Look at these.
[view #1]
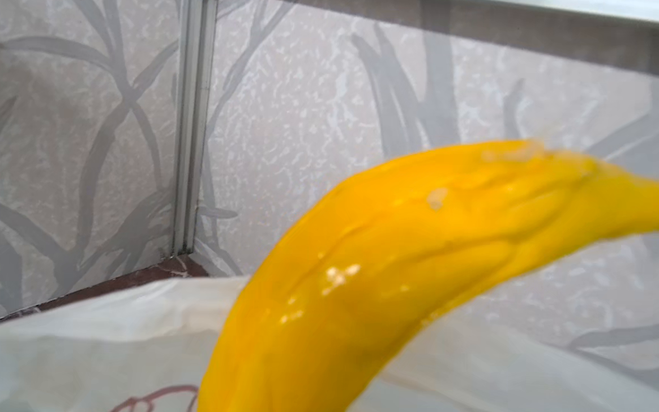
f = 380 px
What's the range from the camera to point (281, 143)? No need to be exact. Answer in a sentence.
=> The z-distance from the camera to point (281, 143) is 50 centimetres.
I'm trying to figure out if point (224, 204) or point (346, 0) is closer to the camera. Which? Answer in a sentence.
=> In this photo, of point (224, 204) and point (346, 0), the one closer to the camera is point (346, 0).
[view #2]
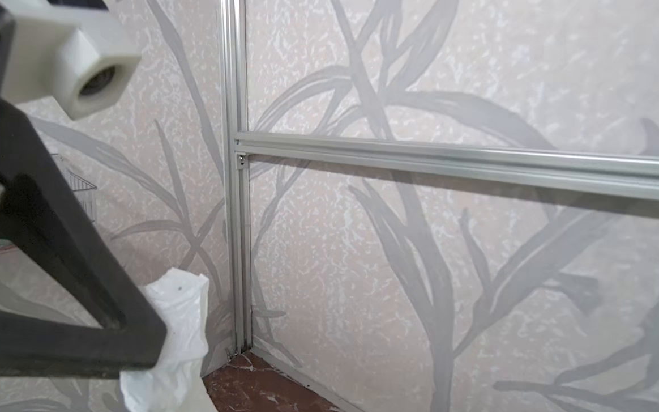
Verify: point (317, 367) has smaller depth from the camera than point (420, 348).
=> No.
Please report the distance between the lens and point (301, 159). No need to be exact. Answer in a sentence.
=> The depth of point (301, 159) is 58 centimetres.
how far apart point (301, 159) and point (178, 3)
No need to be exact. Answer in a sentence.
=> From point (301, 159) to point (178, 3) it is 29 centimetres.
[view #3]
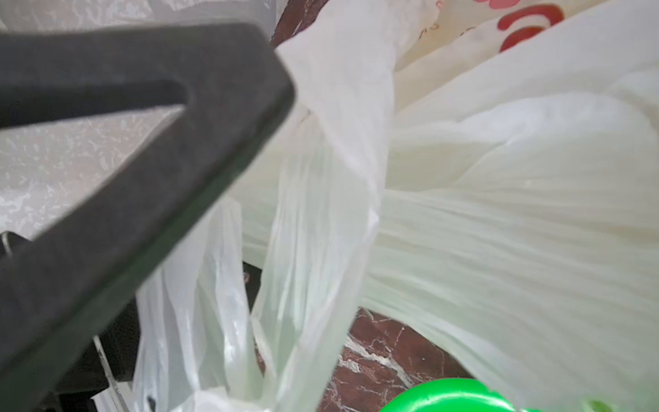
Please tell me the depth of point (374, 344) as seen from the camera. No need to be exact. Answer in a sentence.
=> From where the picture was taken, point (374, 344) is about 34 centimetres away.
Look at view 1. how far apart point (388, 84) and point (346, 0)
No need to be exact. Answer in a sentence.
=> Measured point to point, point (388, 84) and point (346, 0) are 9 centimetres apart.
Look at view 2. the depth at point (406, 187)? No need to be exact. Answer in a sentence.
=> The camera is separated from point (406, 187) by 55 centimetres.
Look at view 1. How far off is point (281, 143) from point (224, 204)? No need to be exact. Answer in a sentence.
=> Taking depth into account, point (224, 204) and point (281, 143) are 14 centimetres apart.
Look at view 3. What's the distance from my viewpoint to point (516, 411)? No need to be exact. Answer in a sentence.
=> The picture puts point (516, 411) at a depth of 19 centimetres.
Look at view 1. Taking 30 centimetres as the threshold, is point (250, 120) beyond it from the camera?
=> Yes.
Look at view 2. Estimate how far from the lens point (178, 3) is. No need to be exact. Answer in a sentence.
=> The camera's distance to point (178, 3) comes out to 58 centimetres.
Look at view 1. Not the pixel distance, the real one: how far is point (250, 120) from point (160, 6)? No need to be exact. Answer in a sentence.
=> The actual distance between point (250, 120) and point (160, 6) is close to 17 centimetres.
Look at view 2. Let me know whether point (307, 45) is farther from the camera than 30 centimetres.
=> Yes.
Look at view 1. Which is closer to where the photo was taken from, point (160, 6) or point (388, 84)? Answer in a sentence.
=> From the camera's viewpoint, the closer of point (160, 6) and point (388, 84) is point (388, 84).
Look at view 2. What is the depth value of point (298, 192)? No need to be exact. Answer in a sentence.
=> The range from the camera to point (298, 192) is 65 centimetres.
